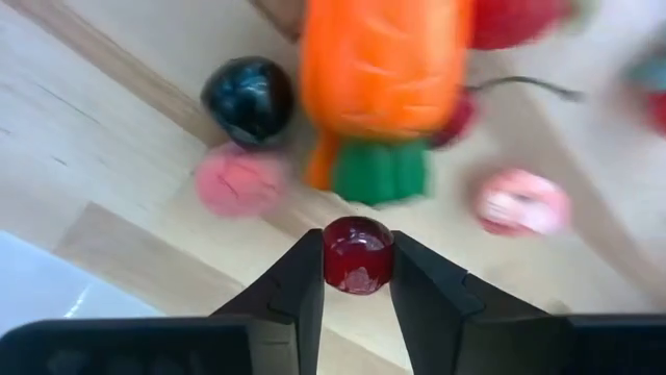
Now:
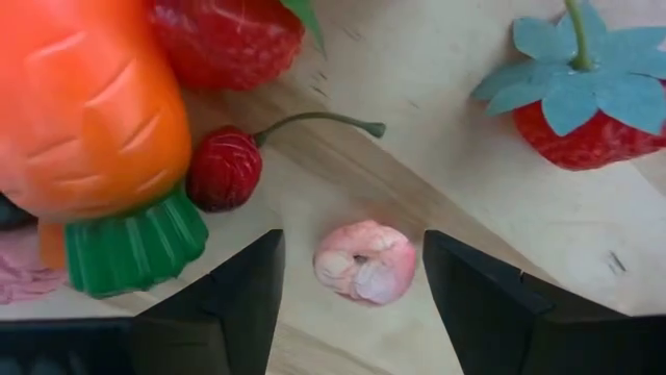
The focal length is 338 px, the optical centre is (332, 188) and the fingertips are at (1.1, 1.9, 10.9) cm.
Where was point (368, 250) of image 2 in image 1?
[530, 192]
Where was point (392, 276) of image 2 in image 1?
[553, 214]
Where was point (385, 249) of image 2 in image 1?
[546, 192]
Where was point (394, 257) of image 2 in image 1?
[553, 200]
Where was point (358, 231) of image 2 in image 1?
[519, 177]
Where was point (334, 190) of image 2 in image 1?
[492, 144]
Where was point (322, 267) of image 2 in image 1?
[490, 202]
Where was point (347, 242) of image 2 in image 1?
[510, 185]
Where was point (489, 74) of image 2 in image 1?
[640, 61]
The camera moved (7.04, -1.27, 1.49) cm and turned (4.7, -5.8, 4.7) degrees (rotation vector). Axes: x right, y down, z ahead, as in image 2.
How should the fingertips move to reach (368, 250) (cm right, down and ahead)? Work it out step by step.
Match in image 1: (530, 192)
Lens distortion: small
Corrected for the turn = (530, 192) rotated by (-4.7, 5.8, -4.7) degrees = (580, 202)
Disparity in x = 580 - 368 = 212 px
Pixels from centre = 580 - 332 = 248 px
Depth = (focal length · move right - pixels from centre · move ahead) / disparity = (338 · 7.04 - 248 · 1.49) / 212 = (2379.52 - 369.52) / 212 = 2010 / 212 = 9.5 cm
Right of the camera = (x - centre x) · depth / focal length = (368 - 332) · 9.5 / 338 = 1.0 cm
Down from the camera = (y - centre y) · depth / focal length = (250 - 188) · 9.5 / 338 = 1.7 cm
Offset = (right, down, depth) - fingertips = (1.0, 1.7, 9.5) - (1.1, 1.9, 10.9) = (-0.1, -0.2, -1.4) cm
Would closing now pinch that exact spot? yes
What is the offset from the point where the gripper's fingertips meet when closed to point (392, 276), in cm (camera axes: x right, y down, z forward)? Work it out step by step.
Match in image 1: (553, 214)
Lens distortion: small
Corrected for the turn = (553, 214) rotated by (-4.7, 5.8, -4.7) degrees = (610, 224)
Disparity in x = 610 - 392 = 218 px
Pixels from centre = 610 - 332 = 278 px
Depth = (focal length · move right - pixels from centre · move ahead) / disparity = (338 · 7.04 - 278 · 1.49) / 218 = (2379.52 - 414.22) / 218 = 1965.3 / 218 = 9.0 cm
Right of the camera = (x - centre x) · depth / focal length = (392 - 332) · 9.0 / 338 = 1.6 cm
Down from the camera = (y - centre y) · depth / focal length = (276 - 188) · 9.0 / 338 = 2.3 cm
Offset = (right, down, depth) - fingertips = (1.6, 2.3, 9.0) - (1.1, 1.9, 10.9) = (0.5, 0.4, -1.9) cm
Would closing now pinch that exact spot? yes
